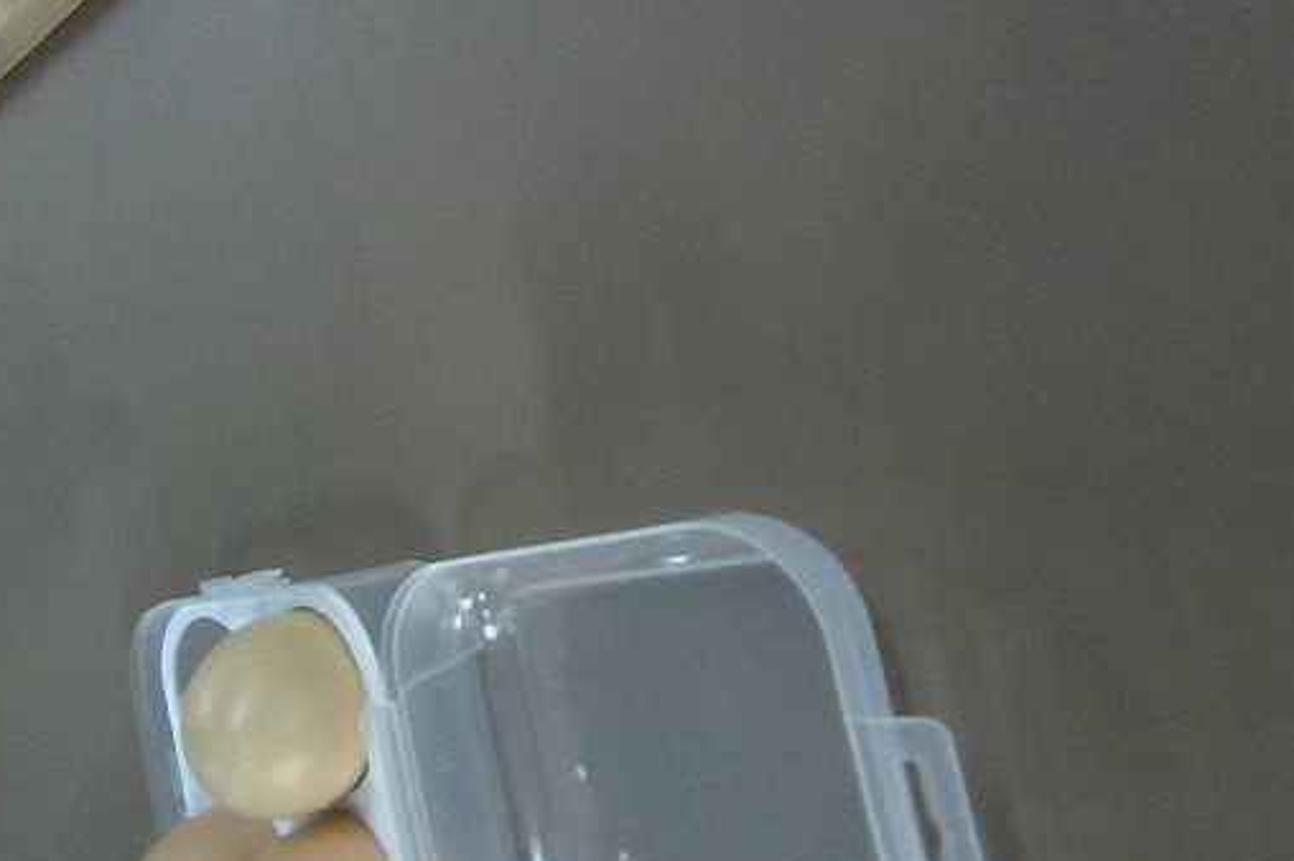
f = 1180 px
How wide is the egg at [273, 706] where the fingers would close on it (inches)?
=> Something like 1.6 inches.
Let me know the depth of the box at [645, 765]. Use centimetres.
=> 24.2 centimetres or so.
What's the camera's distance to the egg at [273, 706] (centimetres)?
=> Its depth is about 24.5 centimetres.
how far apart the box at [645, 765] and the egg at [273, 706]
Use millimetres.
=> 78 millimetres
